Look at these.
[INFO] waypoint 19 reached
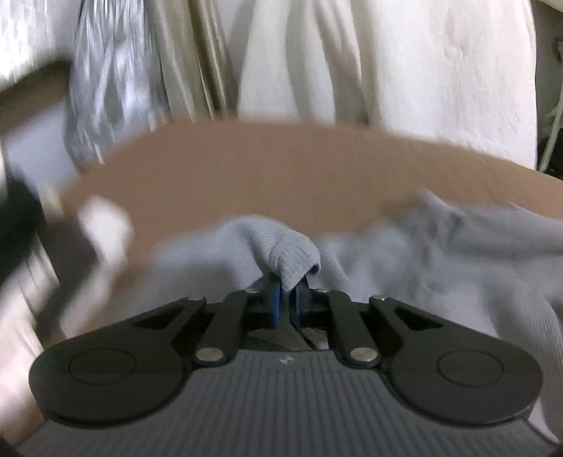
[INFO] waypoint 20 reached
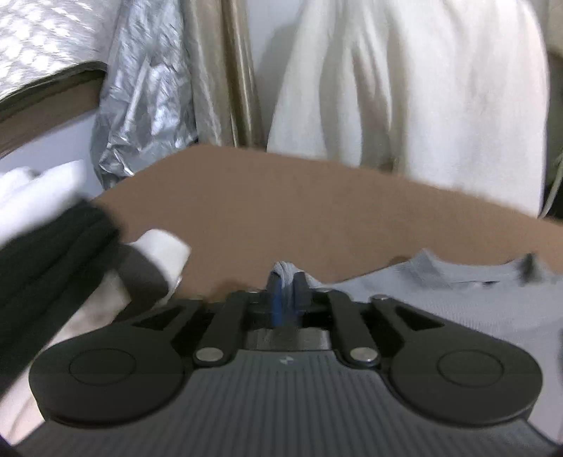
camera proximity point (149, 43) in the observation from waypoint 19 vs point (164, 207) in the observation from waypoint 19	point (164, 207) in the observation from waypoint 19
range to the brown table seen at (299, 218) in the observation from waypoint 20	381 mm
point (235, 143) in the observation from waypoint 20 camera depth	1059 mm
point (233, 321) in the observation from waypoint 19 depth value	78 mm
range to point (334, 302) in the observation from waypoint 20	94 mm
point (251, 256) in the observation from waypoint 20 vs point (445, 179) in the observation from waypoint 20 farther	point (445, 179) in the observation from waypoint 20
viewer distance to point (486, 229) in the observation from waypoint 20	336 mm
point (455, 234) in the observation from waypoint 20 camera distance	334 mm
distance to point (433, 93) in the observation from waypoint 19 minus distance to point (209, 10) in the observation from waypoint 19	-267 mm
